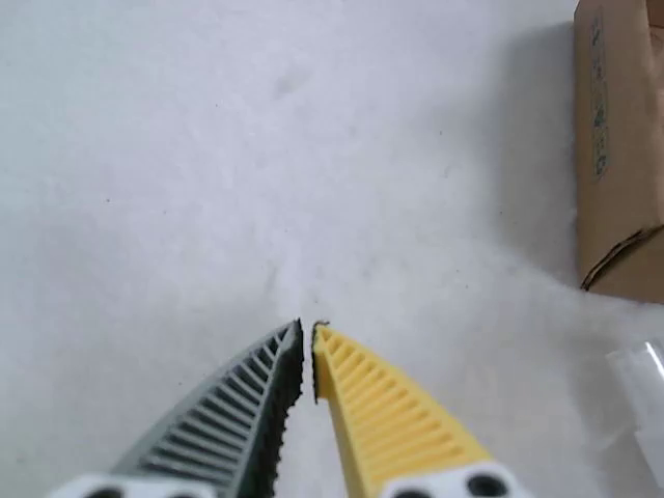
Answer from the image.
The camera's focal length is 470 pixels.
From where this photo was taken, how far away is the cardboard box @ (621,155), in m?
The z-distance from the camera to the cardboard box @ (621,155) is 0.159 m.
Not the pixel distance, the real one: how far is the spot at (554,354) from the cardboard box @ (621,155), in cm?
The spot at (554,354) and the cardboard box @ (621,155) are 7.2 cm apart.
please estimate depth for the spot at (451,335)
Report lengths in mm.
The z-distance from the camera to the spot at (451,335) is 172 mm.
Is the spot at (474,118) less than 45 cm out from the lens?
Yes.
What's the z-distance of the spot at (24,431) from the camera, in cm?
Along the camera's viewing axis, the spot at (24,431) is 16.0 cm out.
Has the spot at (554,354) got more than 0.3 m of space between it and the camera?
No.
